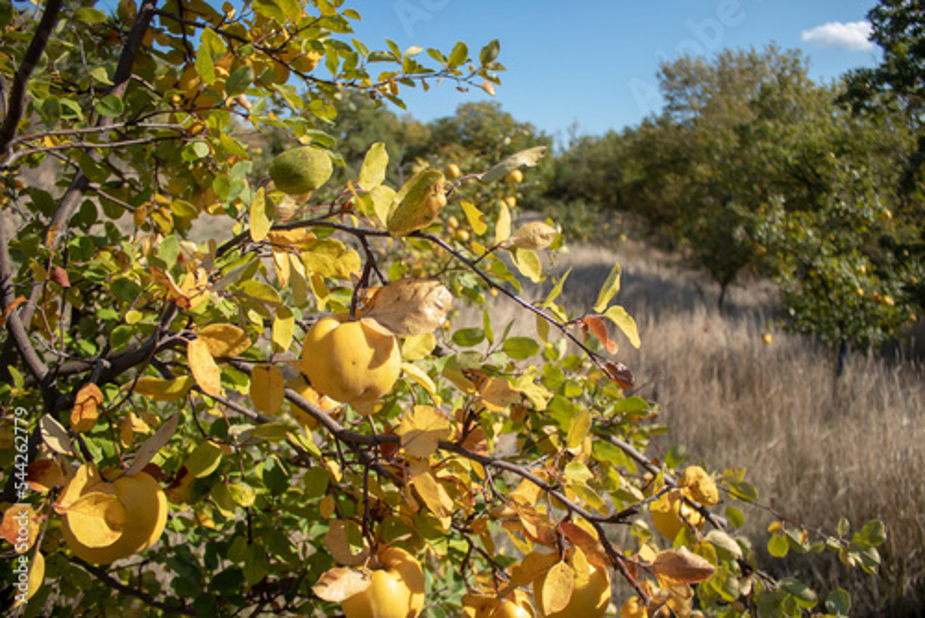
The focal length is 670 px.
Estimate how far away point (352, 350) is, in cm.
47.2
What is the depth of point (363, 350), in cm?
47.3
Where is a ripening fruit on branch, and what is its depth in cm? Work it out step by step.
Pixel: (111, 515)
Opposite edges: (63, 519), (165, 509)
Size in pixels = sqrt((165 - 63)^2 + (519 - 509)^2) = 102 px
Physical size ≈ 8.1 cm
Distance from the camera = focal length * physical size / size in pixels = 670 * 8.1 / 102 = 53.2 cm
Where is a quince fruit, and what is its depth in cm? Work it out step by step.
Pixel: (350, 359)
Opposite edges: (306, 335), (393, 383)
Size in pixels = sqrt((393 - 306)^2 + (383 - 335)^2) = 99 px
Physical size ≈ 7.1 cm
Distance from the camera = focal length * physical size / size in pixels = 670 * 7.1 / 99 = 48.1 cm
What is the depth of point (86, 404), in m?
0.61
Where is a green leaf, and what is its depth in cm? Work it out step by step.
Pixel: (513, 163)
Opposite edges: (480, 180), (548, 147)
Size in pixels = sqrt((548 - 480)^2 + (180 - 147)^2) = 76 px
Physical size ≈ 6.4 cm
Distance from the camera = focal length * physical size / size in pixels = 670 * 6.4 / 76 = 56.4 cm
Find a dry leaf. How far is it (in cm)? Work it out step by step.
Pixel: (411, 306)
Opposite edges: (365, 315), (452, 300)
Size in pixels = sqrt((452 - 365)^2 + (315 - 300)^2) = 88 px
Physical size ≈ 6.5 cm
Distance from the camera = focal length * physical size / size in pixels = 670 * 6.5 / 88 = 49.5 cm
